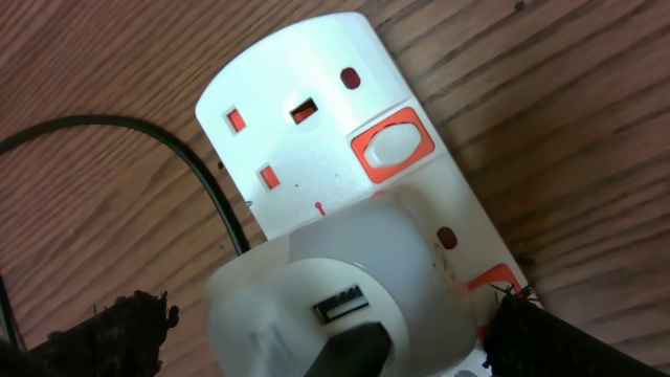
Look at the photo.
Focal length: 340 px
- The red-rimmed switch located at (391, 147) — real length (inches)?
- 0.9 in
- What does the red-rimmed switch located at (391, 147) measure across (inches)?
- 0.6 in
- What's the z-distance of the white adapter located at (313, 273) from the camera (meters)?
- 0.075 m
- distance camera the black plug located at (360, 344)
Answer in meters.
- 0.069 m
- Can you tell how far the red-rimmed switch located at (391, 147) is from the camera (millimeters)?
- 101 mm
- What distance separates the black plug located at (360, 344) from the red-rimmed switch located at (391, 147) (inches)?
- 2.2 in
